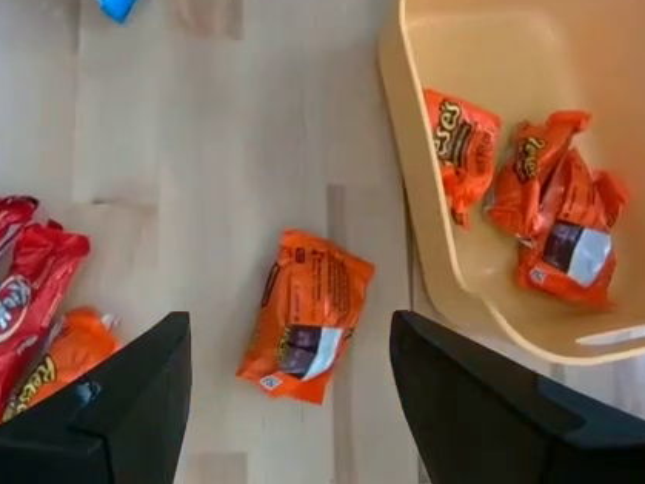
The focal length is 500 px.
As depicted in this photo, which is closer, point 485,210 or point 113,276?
point 113,276

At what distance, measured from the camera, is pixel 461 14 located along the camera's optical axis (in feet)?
0.994

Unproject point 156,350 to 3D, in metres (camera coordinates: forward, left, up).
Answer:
(0.081, 0.028, -0.018)

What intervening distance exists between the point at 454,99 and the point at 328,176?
7.6 centimetres

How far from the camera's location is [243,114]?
266 mm

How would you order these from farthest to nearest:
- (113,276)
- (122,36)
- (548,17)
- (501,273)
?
1. (548,17)
2. (501,273)
3. (122,36)
4. (113,276)

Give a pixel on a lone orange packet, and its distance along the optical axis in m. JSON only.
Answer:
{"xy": [304, 313], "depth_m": 0.236}

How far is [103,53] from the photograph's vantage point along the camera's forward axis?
0.824 feet

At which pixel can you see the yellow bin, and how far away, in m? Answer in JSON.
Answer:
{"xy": [568, 71], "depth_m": 0.315}

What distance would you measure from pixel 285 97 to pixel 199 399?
0.537 ft

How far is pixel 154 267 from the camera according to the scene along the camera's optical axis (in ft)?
0.791

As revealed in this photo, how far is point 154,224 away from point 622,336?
0.727ft

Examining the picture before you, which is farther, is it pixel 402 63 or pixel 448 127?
pixel 448 127

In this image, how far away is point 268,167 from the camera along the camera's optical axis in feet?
0.868

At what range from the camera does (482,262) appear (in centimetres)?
28.2

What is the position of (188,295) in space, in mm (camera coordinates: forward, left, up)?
(243, 67, -26)

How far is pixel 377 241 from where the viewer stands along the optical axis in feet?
0.899

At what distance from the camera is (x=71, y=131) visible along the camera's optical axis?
0.240m

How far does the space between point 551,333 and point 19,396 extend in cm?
23.8
